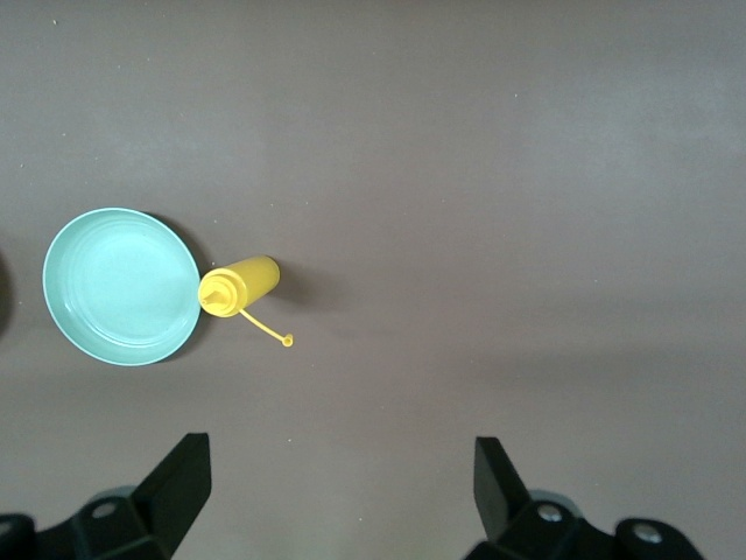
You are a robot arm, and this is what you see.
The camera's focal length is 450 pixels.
fingertip-to-yellow squeeze bottle distance = 11.5 inches.
